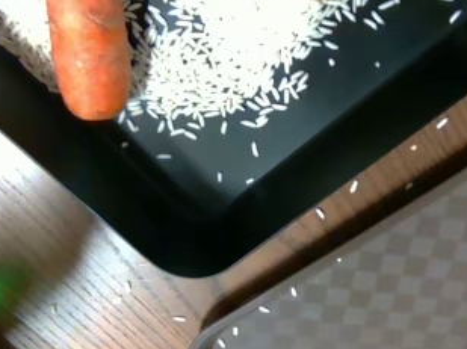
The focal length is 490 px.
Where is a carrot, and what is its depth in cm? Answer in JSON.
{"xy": [83, 5], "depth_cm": 17.4}
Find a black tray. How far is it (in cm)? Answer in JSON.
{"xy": [195, 221], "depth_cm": 24.2}
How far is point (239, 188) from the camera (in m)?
0.238
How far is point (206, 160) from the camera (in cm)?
23.1
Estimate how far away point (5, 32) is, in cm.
20.0
